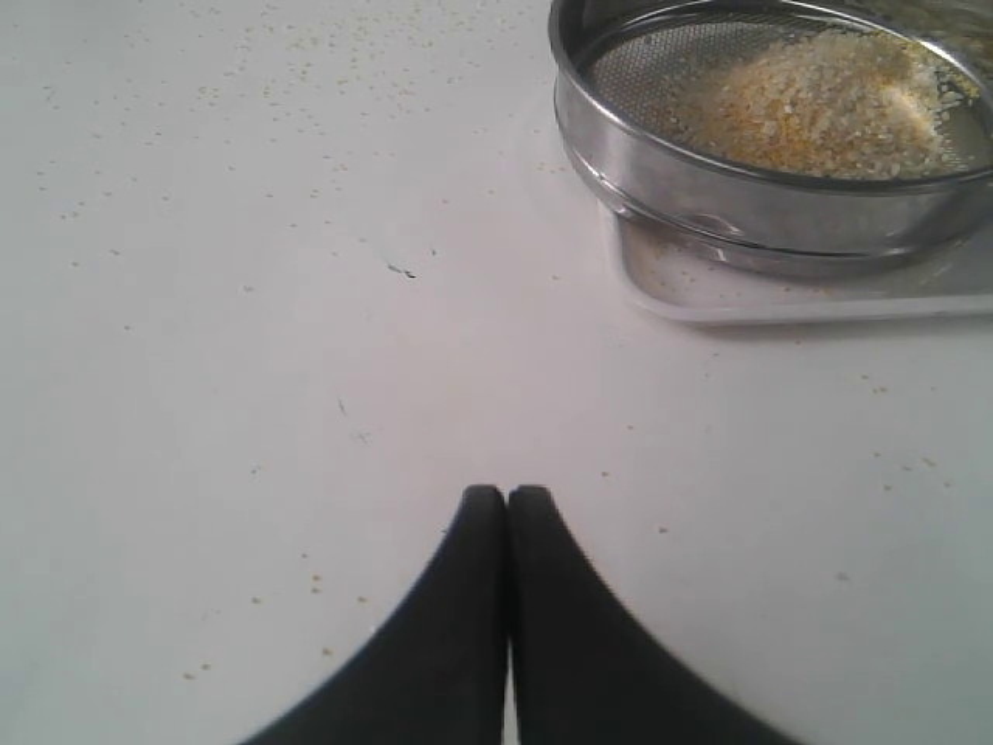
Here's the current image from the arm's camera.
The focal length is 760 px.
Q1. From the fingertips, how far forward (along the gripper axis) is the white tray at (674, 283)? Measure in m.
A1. Roughly 0.194 m.

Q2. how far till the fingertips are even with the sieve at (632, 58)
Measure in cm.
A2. Roughly 30.8 cm.

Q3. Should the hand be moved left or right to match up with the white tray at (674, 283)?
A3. Right, I think.

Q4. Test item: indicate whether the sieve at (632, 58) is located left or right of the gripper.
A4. Hmm, right.

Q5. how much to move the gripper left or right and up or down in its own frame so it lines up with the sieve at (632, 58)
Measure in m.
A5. You'd move 0.067 m right and 0.068 m up.

